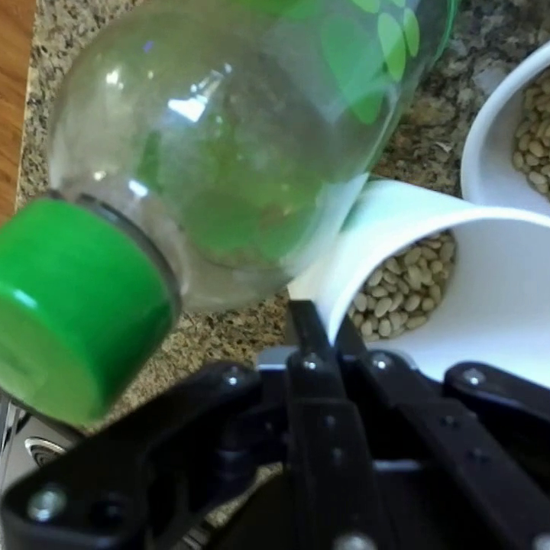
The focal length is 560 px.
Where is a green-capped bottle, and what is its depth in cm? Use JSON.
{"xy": [232, 98], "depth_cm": 12.2}
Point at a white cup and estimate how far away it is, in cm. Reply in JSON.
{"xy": [531, 314], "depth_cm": 19.1}
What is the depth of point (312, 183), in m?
0.136
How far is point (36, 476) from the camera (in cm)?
9.1
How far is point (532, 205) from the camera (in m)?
0.270
